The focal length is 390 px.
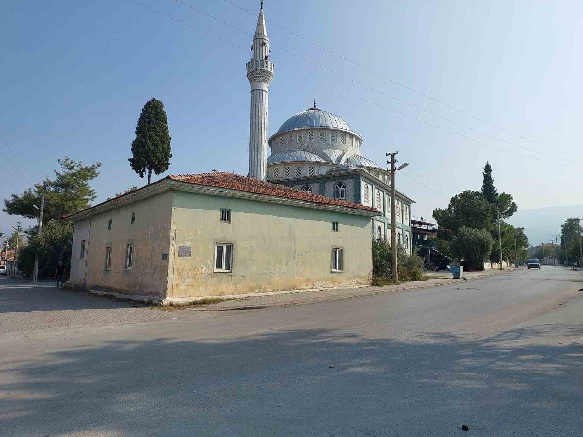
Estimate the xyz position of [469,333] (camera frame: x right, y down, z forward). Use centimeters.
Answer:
(338, 219, 745)

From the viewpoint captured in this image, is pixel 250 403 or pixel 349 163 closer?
pixel 250 403

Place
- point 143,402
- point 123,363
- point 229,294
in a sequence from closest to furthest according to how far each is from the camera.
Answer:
point 143,402 < point 123,363 < point 229,294

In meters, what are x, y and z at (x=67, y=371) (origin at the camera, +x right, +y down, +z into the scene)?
(-3.00, 2.06, 5.26)

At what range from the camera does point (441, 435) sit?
3203 millimetres

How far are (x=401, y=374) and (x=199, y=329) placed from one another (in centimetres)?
495

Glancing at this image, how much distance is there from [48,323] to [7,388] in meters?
5.86

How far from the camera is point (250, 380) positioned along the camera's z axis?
184 inches

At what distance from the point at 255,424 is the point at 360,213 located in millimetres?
17321

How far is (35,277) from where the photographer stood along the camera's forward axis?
1312 inches

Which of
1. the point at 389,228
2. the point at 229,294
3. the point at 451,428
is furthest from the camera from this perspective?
the point at 389,228

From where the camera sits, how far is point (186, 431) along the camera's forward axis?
3.28 metres

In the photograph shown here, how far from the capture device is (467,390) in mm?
4280

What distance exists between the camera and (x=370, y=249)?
68.4ft

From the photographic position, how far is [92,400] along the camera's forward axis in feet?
13.4

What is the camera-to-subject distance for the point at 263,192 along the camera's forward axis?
16.1 meters

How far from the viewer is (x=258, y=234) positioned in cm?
1581

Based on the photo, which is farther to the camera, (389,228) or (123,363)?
(389,228)

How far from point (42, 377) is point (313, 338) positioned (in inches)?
165

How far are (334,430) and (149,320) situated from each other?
803cm

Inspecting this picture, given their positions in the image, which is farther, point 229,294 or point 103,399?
point 229,294

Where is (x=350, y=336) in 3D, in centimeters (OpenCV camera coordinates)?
(110, 220, 727)

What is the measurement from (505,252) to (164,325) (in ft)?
213
